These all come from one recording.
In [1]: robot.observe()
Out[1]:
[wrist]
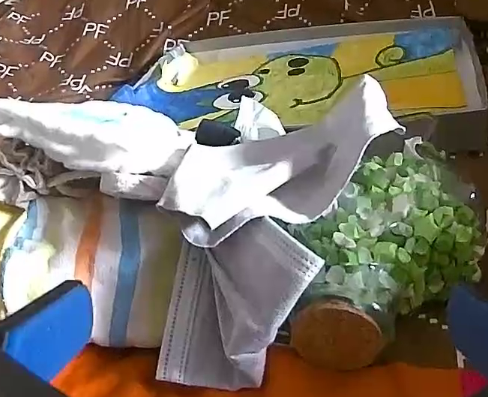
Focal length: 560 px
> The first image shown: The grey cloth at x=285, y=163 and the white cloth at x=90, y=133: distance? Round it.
10 centimetres.
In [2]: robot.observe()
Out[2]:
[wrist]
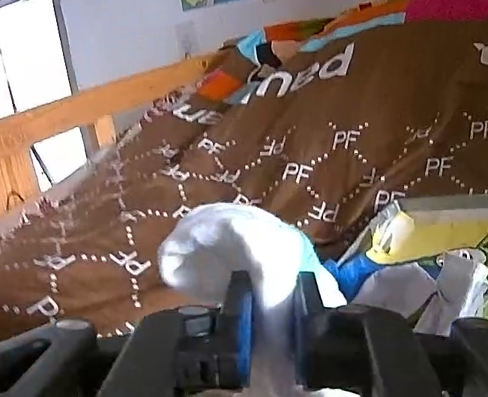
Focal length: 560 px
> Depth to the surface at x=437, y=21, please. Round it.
75 centimetres.
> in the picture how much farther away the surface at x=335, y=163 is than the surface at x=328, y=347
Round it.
57 centimetres.
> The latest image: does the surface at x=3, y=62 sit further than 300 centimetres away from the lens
No.
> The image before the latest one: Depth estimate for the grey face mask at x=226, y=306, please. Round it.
26 centimetres.
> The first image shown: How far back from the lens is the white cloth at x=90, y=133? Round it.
29 centimetres.
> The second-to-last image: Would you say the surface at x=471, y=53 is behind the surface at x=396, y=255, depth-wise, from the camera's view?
Yes.
